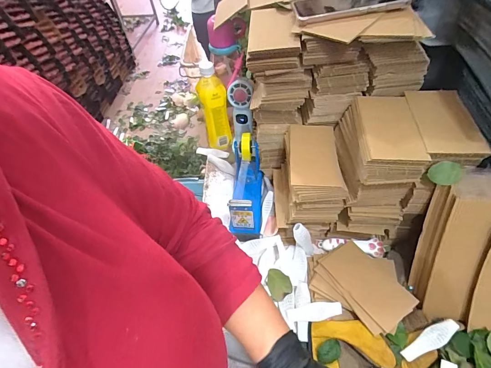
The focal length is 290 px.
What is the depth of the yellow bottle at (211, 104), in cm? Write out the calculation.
Edge pixels: (203, 59), (225, 150)
True span ≈ 22.1 cm
Span in pixels = sqrt((225 - 203)^2 + (150 - 59)^2) = 94 px
Depth = focal length * true span / span in pixels = 290 * 22.1 / 94 = 68.2 cm
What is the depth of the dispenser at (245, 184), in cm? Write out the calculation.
Edge pixels: (247, 132), (244, 234)
True span ≈ 20.8 cm
Span in pixels = sqrt((247 - 244)^2 + (234 - 132)^2) = 102 px
Depth = focal length * true span / span in pixels = 290 * 20.8 / 102 = 59.1 cm
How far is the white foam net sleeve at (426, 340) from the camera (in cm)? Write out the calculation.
Edge pixels: (404, 358), (456, 322)
True span ≈ 9.2 cm
Span in pixels = sqrt((456 - 404)^2 + (358 - 322)^2) = 63 px
Depth = focal length * true span / span in pixels = 290 * 9.2 / 63 = 42.3 cm
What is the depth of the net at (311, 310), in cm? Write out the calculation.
Edge pixels: (286, 316), (342, 307)
True span ≈ 9.1 cm
Span in pixels = sqrt((342 - 286)^2 + (316 - 307)^2) = 57 px
Depth = focal length * true span / span in pixels = 290 * 9.1 / 57 = 46.3 cm
